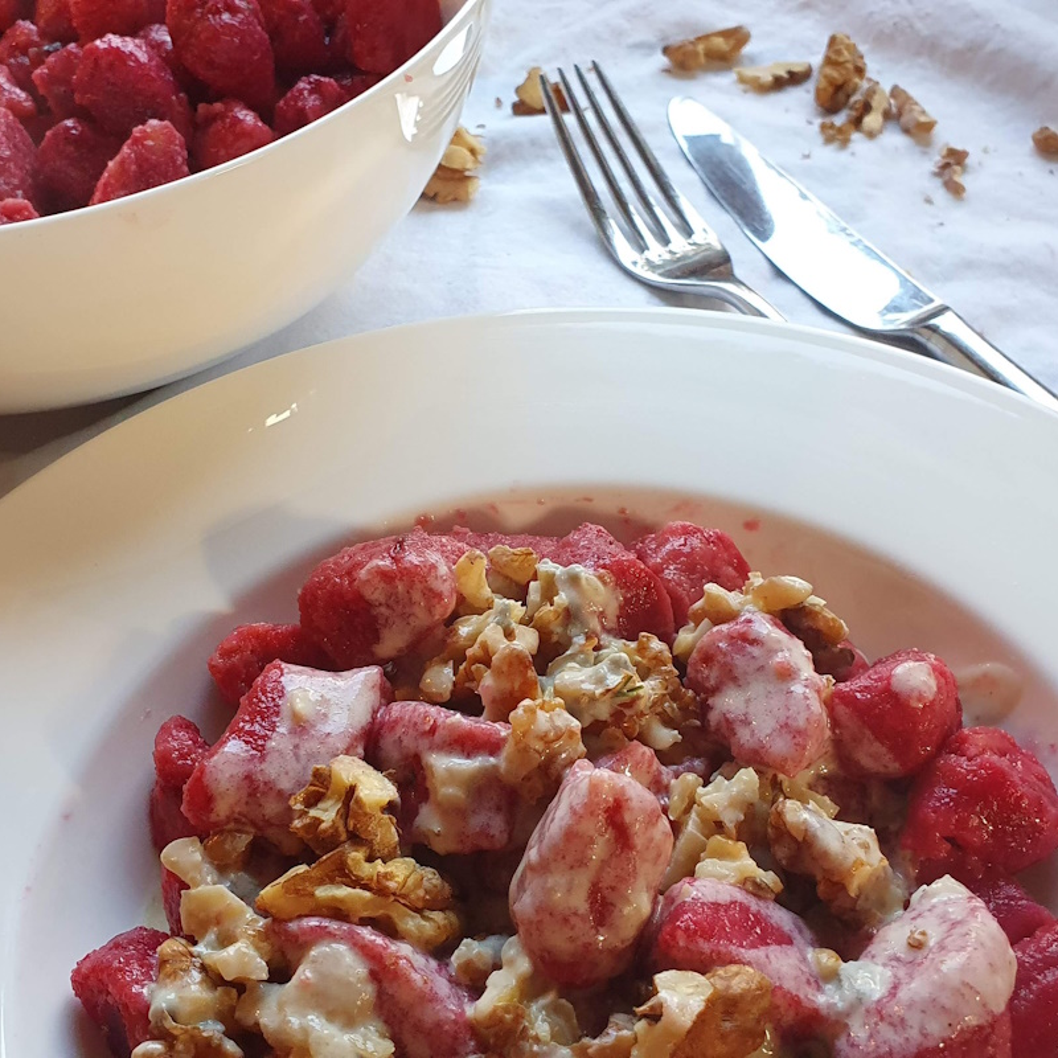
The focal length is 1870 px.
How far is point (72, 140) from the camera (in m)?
0.424
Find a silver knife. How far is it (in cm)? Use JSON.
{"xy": [836, 255], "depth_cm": 48.3}
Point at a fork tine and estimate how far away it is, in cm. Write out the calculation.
Location: (585, 181)
Opposite edges: (540, 73), (623, 261)
Span in the image = √((623 − 540)² + (261 − 73)²) = 206 px
Physical span ≈ 5.4 cm
Depth = focal length × physical span ÷ span in the image = 1870 × 5.4 ÷ 206 = 49.0 cm
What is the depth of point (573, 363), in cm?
41.7
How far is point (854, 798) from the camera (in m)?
0.369
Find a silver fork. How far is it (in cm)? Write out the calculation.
Location: (644, 228)
Opposite edges: (542, 74), (765, 316)
Span in the image = √((765 − 542)² + (316 − 74)²) = 329 px
Physical span ≈ 8.5 cm
Depth = focal length × physical span ÷ span in the image = 1870 × 8.5 ÷ 329 = 48.3 cm
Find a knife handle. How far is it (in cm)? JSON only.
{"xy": [989, 363], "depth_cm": 44.9}
